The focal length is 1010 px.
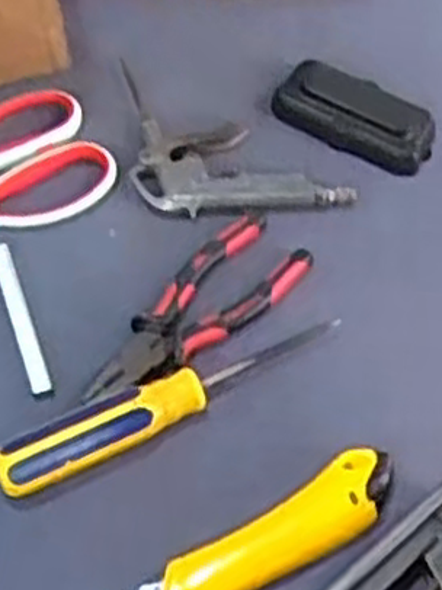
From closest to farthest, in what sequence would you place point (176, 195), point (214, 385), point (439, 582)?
point (439, 582)
point (214, 385)
point (176, 195)

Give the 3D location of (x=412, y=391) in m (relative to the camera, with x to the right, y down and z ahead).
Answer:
(0.109, 0.055, 0.577)

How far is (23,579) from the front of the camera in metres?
0.530

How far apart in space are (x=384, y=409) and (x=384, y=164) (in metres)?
0.172

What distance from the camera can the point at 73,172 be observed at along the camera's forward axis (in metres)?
0.652

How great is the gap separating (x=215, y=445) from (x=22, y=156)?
0.234 meters

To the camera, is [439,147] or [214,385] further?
[439,147]

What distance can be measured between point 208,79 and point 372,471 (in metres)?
0.315

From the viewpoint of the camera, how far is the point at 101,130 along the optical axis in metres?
0.668

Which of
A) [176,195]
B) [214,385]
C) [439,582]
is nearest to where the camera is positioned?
[439,582]

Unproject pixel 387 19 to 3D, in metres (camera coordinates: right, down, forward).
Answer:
(0.120, -0.198, 0.707)

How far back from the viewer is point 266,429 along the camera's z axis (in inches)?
22.28

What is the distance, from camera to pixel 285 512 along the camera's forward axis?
537 millimetres

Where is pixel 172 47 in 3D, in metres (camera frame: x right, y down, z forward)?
(-0.035, -0.177, 0.713)

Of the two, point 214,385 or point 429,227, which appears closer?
point 214,385

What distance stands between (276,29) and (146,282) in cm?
23.1

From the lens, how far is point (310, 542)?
531 mm

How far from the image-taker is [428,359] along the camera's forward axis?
0.589 meters

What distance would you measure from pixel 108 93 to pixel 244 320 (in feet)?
0.671

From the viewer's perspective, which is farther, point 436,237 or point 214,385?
point 436,237

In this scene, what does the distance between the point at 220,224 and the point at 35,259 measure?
11.4cm

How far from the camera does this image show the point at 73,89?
0.687 meters

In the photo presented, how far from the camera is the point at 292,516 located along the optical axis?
21.11 inches
